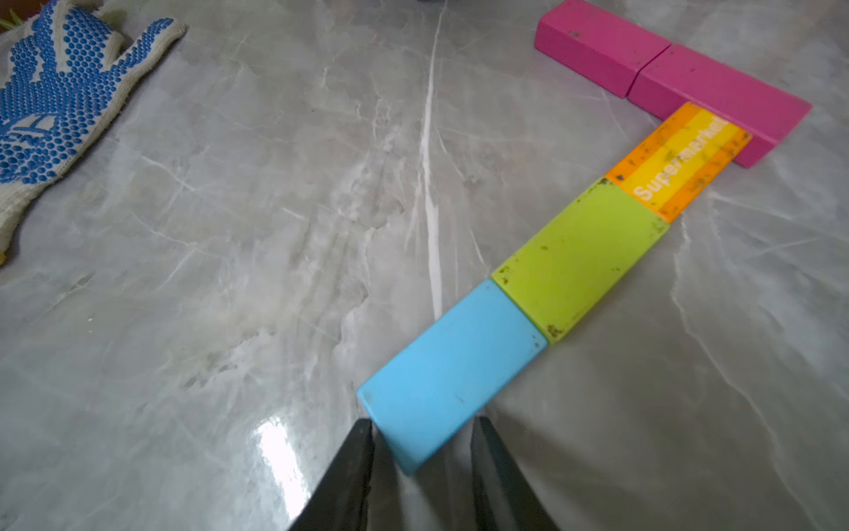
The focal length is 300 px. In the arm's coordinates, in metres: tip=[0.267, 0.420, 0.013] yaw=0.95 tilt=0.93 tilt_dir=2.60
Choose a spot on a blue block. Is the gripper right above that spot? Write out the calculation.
Blue block: pixel (440, 380)
Where the gripper would land: (423, 435)
Error right in the image ≈ 0.006 m
Error up in the image ≈ 0.014 m
Image right, in the arm's axes = (cos(yaw), sin(yaw)) = (cos(0.95), sin(0.95)) = (0.582, 0.813)
Image up, in the arm's axes = (-sin(yaw), cos(yaw)) = (-0.813, 0.582)
Move = error right · image right + error up · image up = 0.006 · (0.582, 0.813) + 0.014 · (-0.813, 0.582) = (-0.008, 0.013) m
Goal = tip + move = (0.267, 0.420) + (-0.008, 0.013) = (0.259, 0.433) m
Length of the move = √((-0.008)² + 0.013²) = 0.015 m
Lined up (within 0.02 m)? 0.015 < 0.02, so yes
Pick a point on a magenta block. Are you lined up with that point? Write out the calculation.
Magenta block: pixel (682, 76)
Where the gripper would land: (423, 435)
Error right in the image ≈ 0.118 m
Error up in the image ≈ 0.136 m
Image right, in the arm's axes = (cos(yaw), sin(yaw)) = (cos(0.95), sin(0.95)) = (0.582, 0.813)
Image up, in the arm's axes = (-sin(yaw), cos(yaw)) = (-0.813, 0.582)
Move = error right · image right + error up · image up = 0.118 · (0.582, 0.813) + 0.136 · (-0.813, 0.582) = (-0.042, 0.175) m
Goal = tip + move = (0.267, 0.420) + (-0.042, 0.175) = (0.225, 0.595) m
Length of the move = √((-0.042)² + 0.175²) = 0.180 m
Lined up (within 0.02 m)? 0.180 ≥ 0.02, so no
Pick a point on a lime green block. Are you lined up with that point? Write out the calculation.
Lime green block: pixel (558, 275)
Where the gripper would land: (423, 435)
Error right in the image ≈ 0.048 m
Error up in the image ≈ 0.047 m
Image right, in the arm's axes = (cos(yaw), sin(yaw)) = (cos(0.95), sin(0.95)) = (0.582, 0.813)
Image up, in the arm's axes = (-sin(yaw), cos(yaw)) = (-0.813, 0.582)
Move = error right · image right + error up · image up = 0.048 · (0.582, 0.813) + 0.047 · (-0.813, 0.582) = (-0.010, 0.066) m
Goal = tip + move = (0.267, 0.420) + (-0.010, 0.066) = (0.257, 0.486) m
Length of the move = √((-0.010)² + 0.066²) = 0.067 m
Lined up (within 0.02 m)? 0.067 ≥ 0.02, so no
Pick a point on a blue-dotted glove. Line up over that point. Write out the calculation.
Blue-dotted glove: pixel (69, 83)
Where the gripper would land: (423, 435)
Error right in the image ≈ -0.233 m
Error up in the image ≈ 0.185 m
Image right, in the arm's axes = (cos(yaw), sin(yaw)) = (cos(0.95), sin(0.95)) = (0.582, 0.813)
Image up, in the arm's axes = (-sin(yaw), cos(yaw)) = (-0.813, 0.582)
Move = error right · image right + error up · image up = -0.233 · (0.582, 0.813) + 0.185 · (-0.813, 0.582) = (-0.286, -0.082) m
Goal = tip + move = (0.267, 0.420) + (-0.286, -0.082) = (-0.019, 0.338) m
Length of the move = √((-0.286)² + (-0.082)²) = 0.298 m
Lined up to begin with (within 0.02 m)? 0.298 ≥ 0.02, so no
